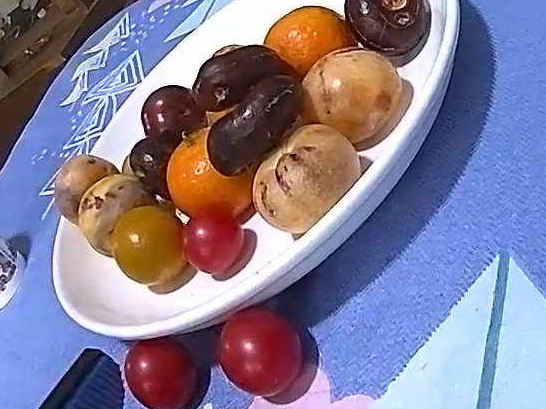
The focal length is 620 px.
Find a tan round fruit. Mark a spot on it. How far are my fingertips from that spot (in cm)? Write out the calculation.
Where the fingertips would meet: at (368, 352), depth ≈ 12.9 cm
Tan round fruit: at (306, 175), depth ≈ 22.3 cm
Ahead = object depth - fingertip depth = 22.3 - 12.9 = 9.4 cm
Right of the fingertips ≈ -2.2 cm
Down from the fingertips ≈ -3.9 cm
Total distance = √(ahead² + right² + down²) = √(9.4² + (-2.2)² + (-3.9)²) = 10.4 cm
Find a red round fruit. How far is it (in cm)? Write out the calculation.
Location: (261, 347)
Opposite edges: (224, 324), (296, 378)
Size in the image = √((296 - 224)² + (378 - 324)²) = 90 px
Actual size ≈ 3.2 cm
Distance = focal length × actual size / size in the image = 620 × 3.2 / 90 = 22.0 cm
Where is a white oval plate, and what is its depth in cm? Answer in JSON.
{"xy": [100, 297], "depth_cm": 28.3}
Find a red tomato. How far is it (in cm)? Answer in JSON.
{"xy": [161, 374], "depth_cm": 22.9}
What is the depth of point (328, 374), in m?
0.214
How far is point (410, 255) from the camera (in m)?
0.229
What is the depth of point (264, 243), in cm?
26.5
